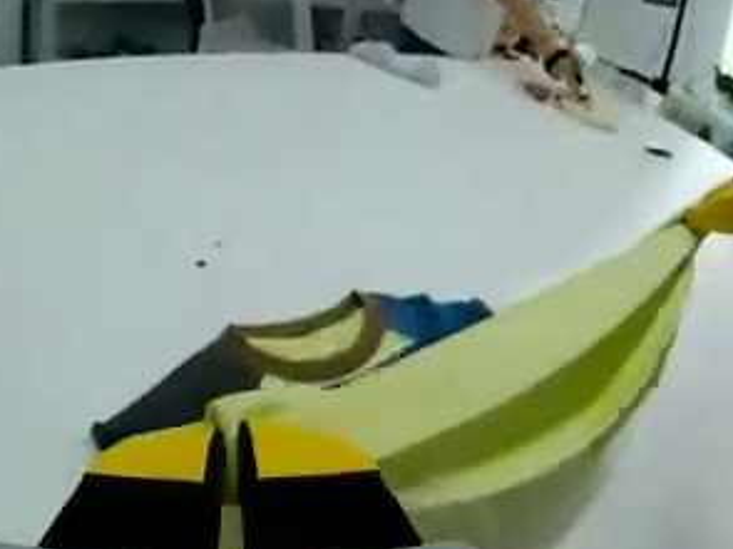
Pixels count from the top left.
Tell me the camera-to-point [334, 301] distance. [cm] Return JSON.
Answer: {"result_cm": 44.9}
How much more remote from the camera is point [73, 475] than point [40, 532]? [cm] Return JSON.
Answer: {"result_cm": 3.5}
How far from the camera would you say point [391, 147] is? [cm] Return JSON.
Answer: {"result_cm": 76.2}
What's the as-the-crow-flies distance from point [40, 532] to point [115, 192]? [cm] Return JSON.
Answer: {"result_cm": 36.2}
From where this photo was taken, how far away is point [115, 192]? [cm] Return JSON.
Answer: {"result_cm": 48.6}
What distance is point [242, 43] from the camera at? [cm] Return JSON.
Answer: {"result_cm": 151.8}
